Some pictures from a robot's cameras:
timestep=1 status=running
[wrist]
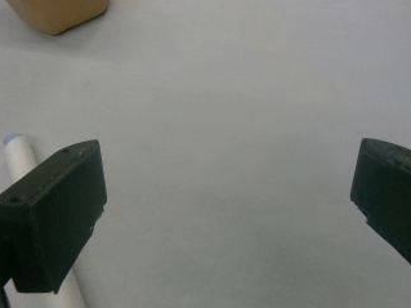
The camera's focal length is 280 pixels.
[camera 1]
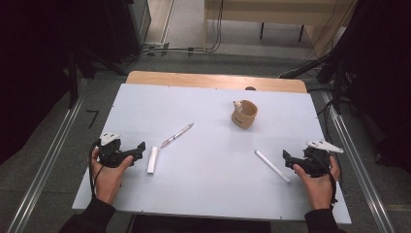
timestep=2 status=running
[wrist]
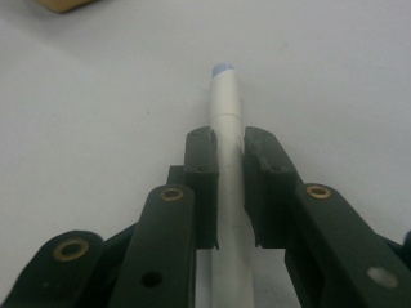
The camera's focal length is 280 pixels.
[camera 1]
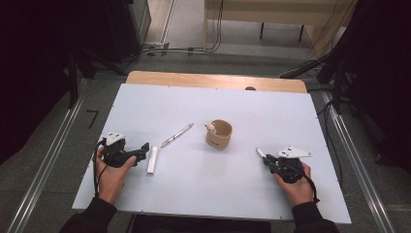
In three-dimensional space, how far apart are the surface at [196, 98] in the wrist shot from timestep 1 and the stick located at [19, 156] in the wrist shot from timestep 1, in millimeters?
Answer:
roughly 104 mm
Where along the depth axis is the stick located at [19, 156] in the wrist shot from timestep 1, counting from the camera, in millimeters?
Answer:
Estimated at 152 mm.
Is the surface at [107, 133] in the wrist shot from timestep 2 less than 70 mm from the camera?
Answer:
Nope
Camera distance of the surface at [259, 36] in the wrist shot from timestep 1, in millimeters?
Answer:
It's roughly 202 mm from the lens.
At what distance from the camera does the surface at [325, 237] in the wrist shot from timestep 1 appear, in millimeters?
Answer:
129 mm.
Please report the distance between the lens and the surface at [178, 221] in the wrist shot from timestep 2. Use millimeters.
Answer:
Its depth is about 61 mm.
